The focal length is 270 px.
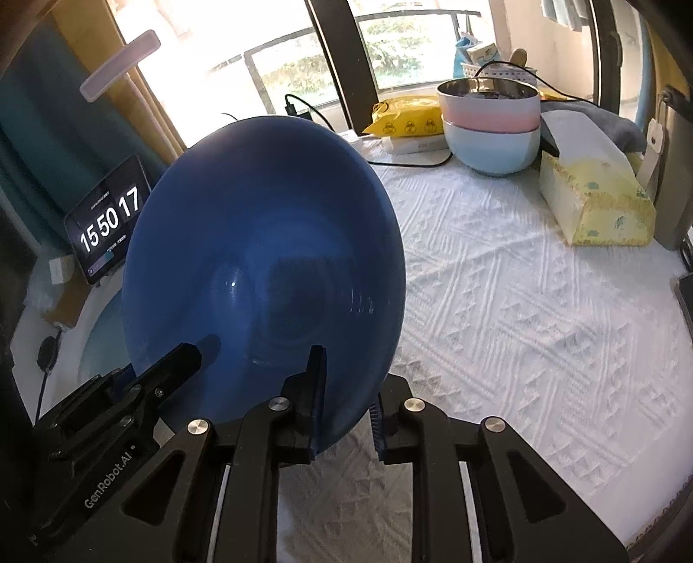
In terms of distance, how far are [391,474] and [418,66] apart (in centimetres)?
221.1

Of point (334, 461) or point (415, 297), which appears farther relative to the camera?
point (415, 297)

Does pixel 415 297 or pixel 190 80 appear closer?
pixel 415 297

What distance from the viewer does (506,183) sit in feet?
0.783

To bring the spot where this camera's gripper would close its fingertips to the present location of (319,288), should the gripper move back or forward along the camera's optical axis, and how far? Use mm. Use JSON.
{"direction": "forward", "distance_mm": 27}

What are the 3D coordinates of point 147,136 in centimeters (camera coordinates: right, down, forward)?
(-35.1, -26.4, 32.7)

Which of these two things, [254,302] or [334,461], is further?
[254,302]

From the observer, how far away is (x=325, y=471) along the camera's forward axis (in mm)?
132

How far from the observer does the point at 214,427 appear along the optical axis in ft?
0.229

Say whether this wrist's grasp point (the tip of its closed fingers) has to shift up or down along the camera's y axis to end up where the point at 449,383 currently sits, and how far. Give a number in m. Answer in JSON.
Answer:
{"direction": "down", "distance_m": 0.025}

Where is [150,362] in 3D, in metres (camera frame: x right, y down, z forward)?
(-0.116, 0.048, 0.125)

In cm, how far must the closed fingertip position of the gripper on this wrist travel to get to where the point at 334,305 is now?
3.1

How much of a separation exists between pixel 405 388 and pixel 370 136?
41.6 centimetres

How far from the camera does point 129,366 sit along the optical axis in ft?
0.394

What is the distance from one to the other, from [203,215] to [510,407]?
8.75 inches

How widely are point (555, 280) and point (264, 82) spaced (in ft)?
6.492

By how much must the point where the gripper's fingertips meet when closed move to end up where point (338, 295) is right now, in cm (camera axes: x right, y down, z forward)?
(-0.3, -3.0, 1.6)

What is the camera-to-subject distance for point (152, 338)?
13.3cm

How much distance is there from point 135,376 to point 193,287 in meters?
0.072

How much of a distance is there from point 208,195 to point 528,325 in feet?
0.736

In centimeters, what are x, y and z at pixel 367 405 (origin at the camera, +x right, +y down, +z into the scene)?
(0.8, 3.8, 7.7)

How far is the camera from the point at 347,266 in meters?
0.137

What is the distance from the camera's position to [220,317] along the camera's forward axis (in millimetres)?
166

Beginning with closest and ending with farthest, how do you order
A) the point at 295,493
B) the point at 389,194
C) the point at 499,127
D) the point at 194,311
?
the point at 295,493
the point at 194,311
the point at 499,127
the point at 389,194

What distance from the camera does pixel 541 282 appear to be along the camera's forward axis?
0.531 ft

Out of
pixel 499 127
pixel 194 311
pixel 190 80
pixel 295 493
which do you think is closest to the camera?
pixel 295 493

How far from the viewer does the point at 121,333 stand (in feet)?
0.854
